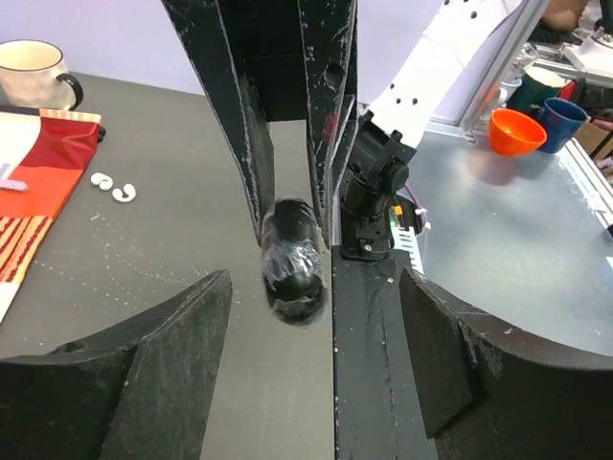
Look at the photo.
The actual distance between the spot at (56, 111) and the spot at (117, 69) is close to 222 mm.
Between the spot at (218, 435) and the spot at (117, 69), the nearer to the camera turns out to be the spot at (218, 435).
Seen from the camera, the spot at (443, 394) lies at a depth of 97 mm.
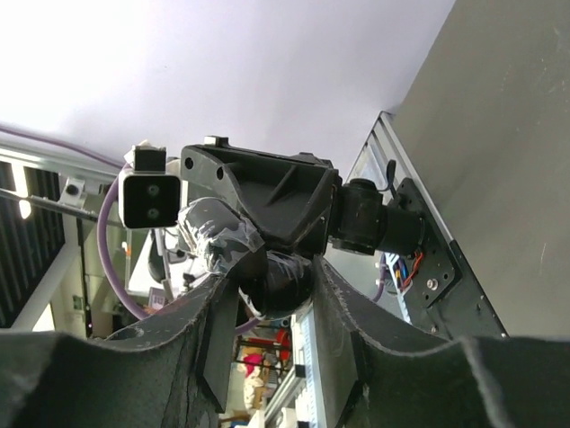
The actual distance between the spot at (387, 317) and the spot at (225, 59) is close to 623 mm.
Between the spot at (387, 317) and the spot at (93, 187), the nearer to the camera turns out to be the spot at (387, 317).
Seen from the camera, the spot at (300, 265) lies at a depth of 138 mm.
